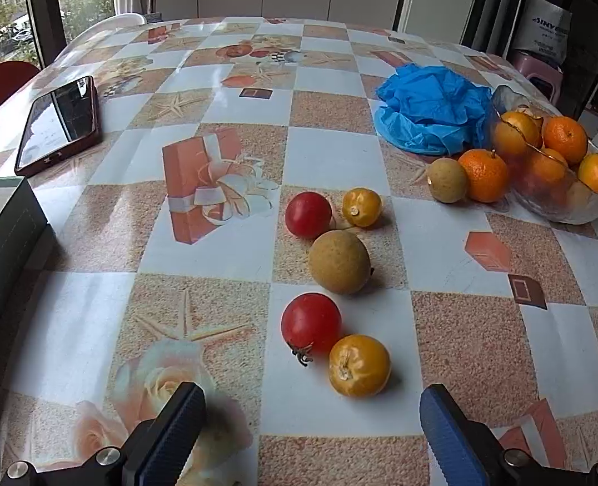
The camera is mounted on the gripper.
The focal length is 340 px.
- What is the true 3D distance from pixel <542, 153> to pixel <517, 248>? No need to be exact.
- About 6 centimetres
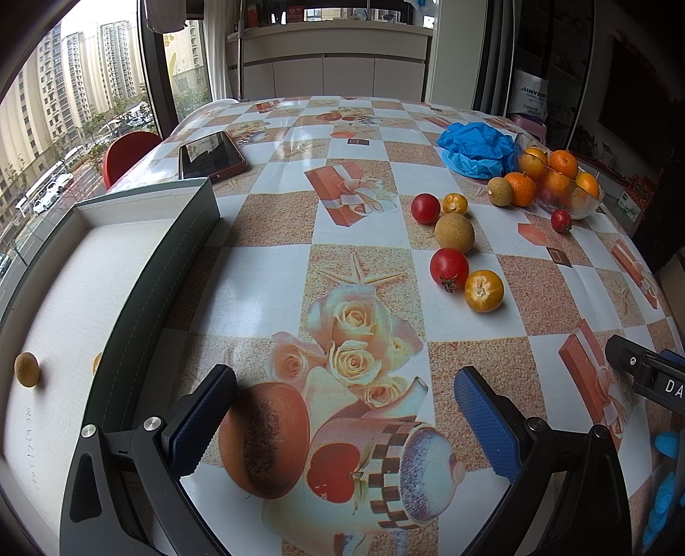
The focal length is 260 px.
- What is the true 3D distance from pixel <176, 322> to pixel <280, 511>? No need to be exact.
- About 11 centimetres
